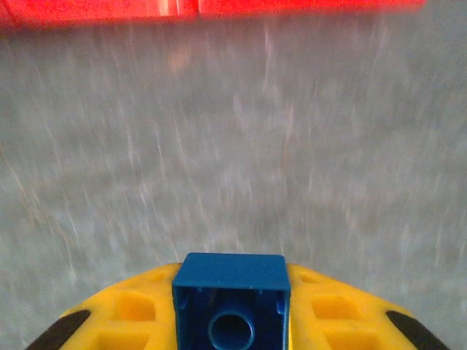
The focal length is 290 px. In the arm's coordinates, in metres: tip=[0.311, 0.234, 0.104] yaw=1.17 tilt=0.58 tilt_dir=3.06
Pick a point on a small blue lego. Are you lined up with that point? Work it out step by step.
Small blue lego: pixel (233, 299)
Where the gripper would land: (237, 279)
Offset right in the picture ≈ 0.004 m
Offset up in the picture ≈ 0.002 m
Picture right, in the arm's axes = (cos(yaw), sin(yaw)) = (cos(1.17), sin(1.17)) = (0.390, 0.921)
Picture up, in the arm's axes = (-sin(yaw), cos(yaw)) = (-0.921, 0.390)
Move = offset right × picture right + offset up × picture up = 0.004 × (0.390, 0.921) + 0.002 × (-0.921, 0.390) = (0.000, 0.004) m
New position = tip + move = (0.311, 0.234) + (0.000, 0.004) = (0.311, 0.238) m
Distance to move = √(0.000² + 0.004²) = 0.004 m
Lined up (within 0.02 m)? 0.004 < 0.02, so yes
